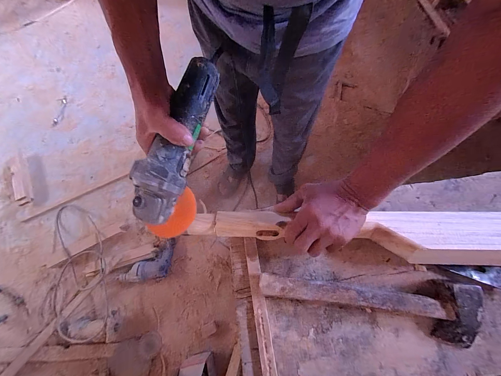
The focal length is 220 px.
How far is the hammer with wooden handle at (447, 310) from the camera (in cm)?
32.9
